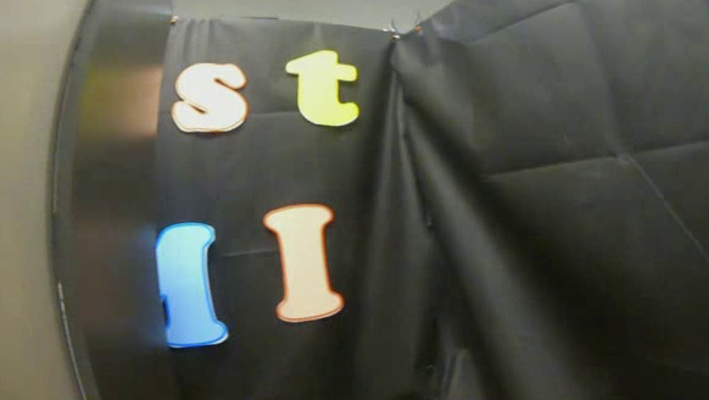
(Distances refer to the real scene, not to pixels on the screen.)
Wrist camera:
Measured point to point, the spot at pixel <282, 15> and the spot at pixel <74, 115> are 100.1 centimetres apart.
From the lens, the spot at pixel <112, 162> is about 35.3 centimetres away.
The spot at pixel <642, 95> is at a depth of 47.7 centimetres.
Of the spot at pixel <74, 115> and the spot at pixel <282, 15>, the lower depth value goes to the spot at pixel <74, 115>.
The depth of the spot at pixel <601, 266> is 53.8 centimetres.
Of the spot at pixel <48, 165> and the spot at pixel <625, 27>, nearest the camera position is the spot at pixel <48, 165>.
